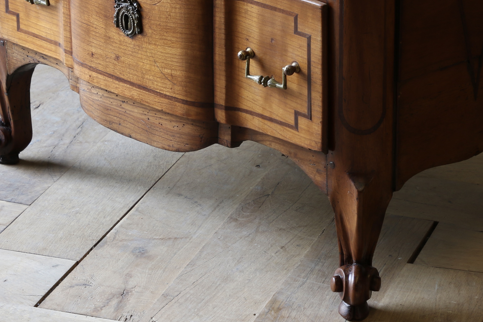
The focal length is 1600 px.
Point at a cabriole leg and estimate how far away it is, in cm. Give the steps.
Pixel: (357, 239)
Endpoints: (354, 320), (359, 176)
Size in pixels = √((359 - 354)² + (320 - 176)²) = 144 px
Real size ≈ 18.1 cm
Depth = focal length × real size / size in pixels = 1600 × 18.1 / 144 = 201.1 cm
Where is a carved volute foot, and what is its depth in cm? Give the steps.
Pixel: (355, 289)
Endpoints: (350, 320), (358, 265)
Size in pixels = √((358 - 350)² + (320 - 265)²) = 56 px
Real size ≈ 7.1 cm
Depth = focal length × real size / size in pixels = 1600 × 7.1 / 56 = 202.9 cm
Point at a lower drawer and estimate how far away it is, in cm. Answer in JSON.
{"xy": [162, 30], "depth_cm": 206.2}
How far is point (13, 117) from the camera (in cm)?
237.0
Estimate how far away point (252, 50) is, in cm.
201.7
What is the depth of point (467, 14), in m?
2.02
